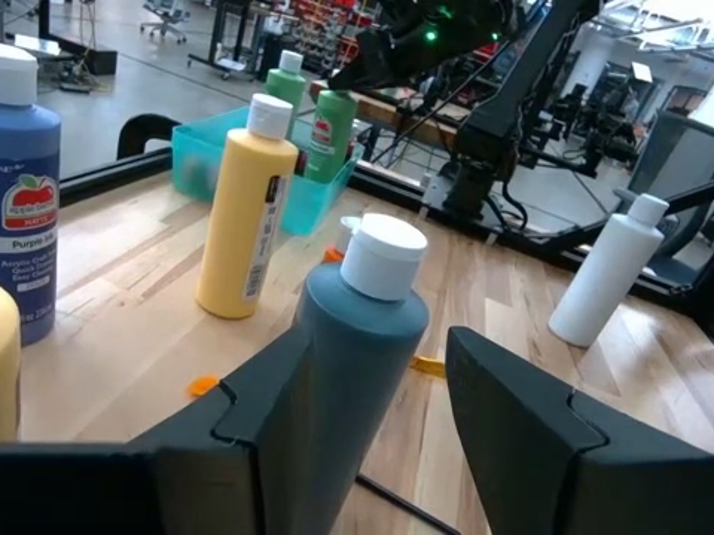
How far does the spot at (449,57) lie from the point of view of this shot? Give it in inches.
20 in.

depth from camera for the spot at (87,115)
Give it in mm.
2788 mm.

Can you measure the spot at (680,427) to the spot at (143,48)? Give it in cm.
495 cm.

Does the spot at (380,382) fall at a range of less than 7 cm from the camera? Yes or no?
No.

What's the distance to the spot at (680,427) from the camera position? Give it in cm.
47 cm.

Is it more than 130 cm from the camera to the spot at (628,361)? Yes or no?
No.

